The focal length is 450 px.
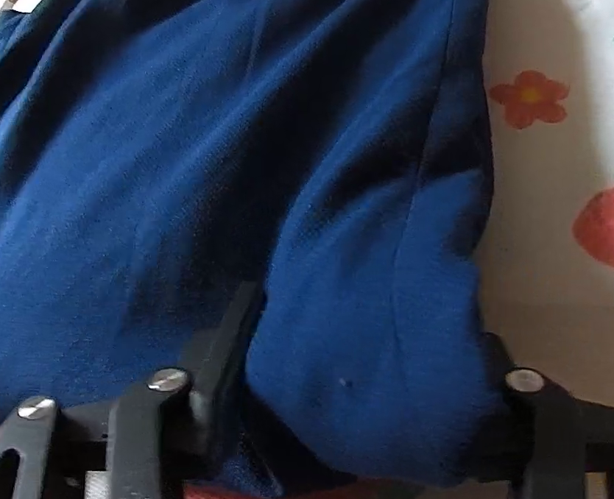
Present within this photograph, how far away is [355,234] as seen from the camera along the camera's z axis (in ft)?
0.41

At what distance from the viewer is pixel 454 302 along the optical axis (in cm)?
9.8

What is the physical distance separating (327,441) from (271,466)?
0.02 metres

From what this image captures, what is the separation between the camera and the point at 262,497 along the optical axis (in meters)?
0.12

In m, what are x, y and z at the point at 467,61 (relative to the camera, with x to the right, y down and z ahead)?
(0.060, -0.070, 0.152)

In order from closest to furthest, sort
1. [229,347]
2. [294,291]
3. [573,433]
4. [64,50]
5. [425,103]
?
[573,433] < [229,347] < [294,291] < [425,103] < [64,50]

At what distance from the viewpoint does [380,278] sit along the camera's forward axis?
0.11 metres

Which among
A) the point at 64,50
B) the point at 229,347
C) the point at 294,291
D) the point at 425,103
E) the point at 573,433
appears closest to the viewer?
the point at 573,433

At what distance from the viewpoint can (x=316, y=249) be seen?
0.416ft

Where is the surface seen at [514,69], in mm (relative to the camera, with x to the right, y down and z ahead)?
(92, -79, 175)

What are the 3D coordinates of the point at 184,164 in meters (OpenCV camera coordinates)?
(-0.045, -0.030, 0.160)

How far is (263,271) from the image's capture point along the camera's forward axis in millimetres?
144

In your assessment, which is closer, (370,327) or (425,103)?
(370,327)

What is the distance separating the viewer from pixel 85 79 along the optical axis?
8.35 inches

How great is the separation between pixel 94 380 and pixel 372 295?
9.4cm

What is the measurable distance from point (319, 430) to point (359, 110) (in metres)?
0.11

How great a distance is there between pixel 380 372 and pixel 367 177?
64 mm

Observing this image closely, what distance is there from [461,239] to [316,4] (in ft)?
0.47

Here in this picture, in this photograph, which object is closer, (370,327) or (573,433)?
(573,433)

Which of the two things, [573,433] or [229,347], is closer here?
[573,433]

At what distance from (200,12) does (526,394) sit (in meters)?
0.23

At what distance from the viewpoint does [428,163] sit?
134 mm

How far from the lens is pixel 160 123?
7.06 inches
